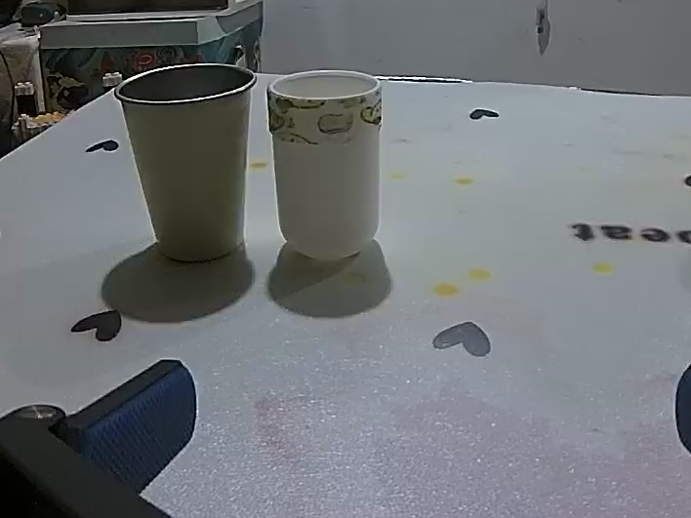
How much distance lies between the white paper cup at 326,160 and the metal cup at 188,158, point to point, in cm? 7.7 cm
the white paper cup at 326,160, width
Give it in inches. I'd put it at 2.3 in.
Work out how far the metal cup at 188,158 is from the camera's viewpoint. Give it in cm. 38.5 cm or so.
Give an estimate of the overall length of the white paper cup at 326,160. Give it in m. Around 0.112 m long.
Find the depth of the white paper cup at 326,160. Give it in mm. That's 390 mm.
